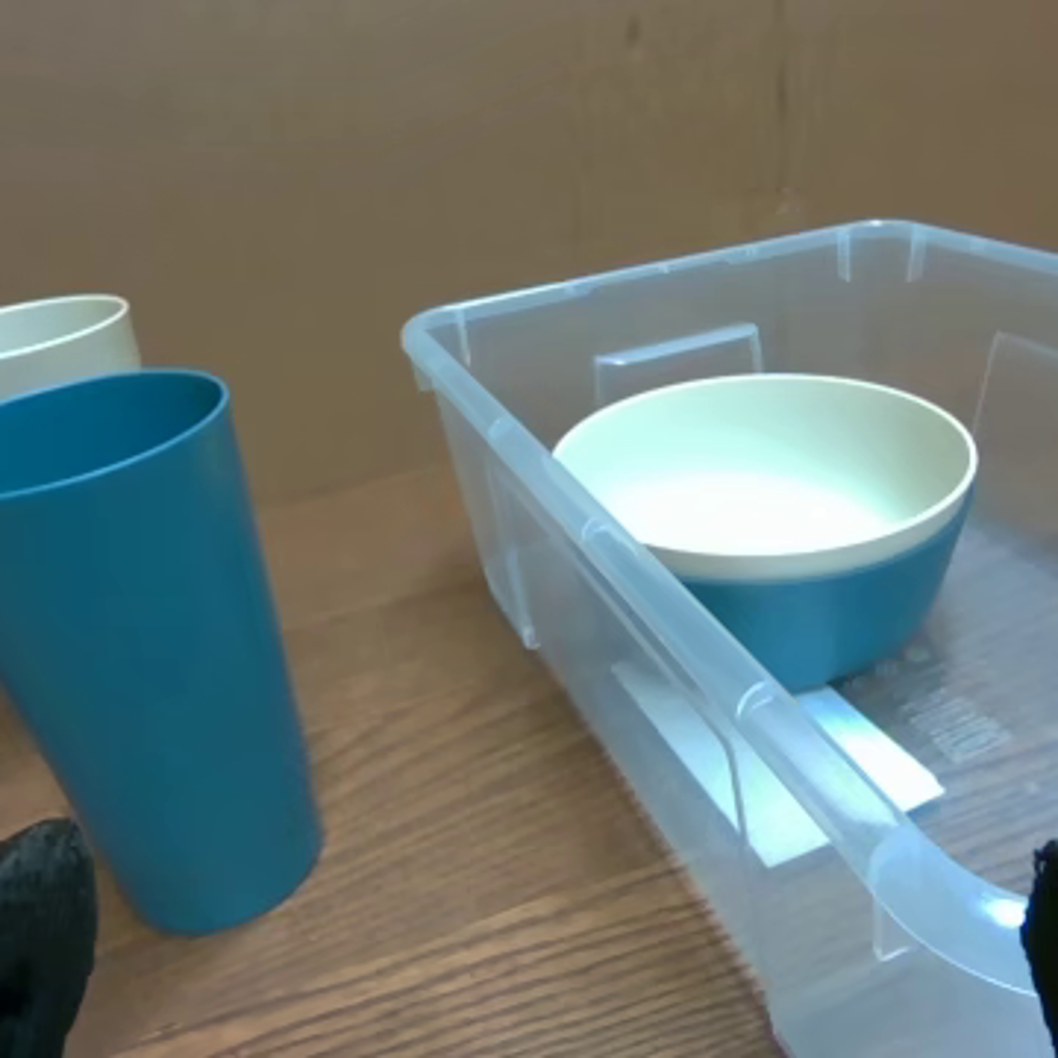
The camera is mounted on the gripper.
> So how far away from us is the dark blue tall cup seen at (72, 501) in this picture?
Approximately 230 millimetres.
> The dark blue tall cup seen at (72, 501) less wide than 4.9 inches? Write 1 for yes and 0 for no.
1
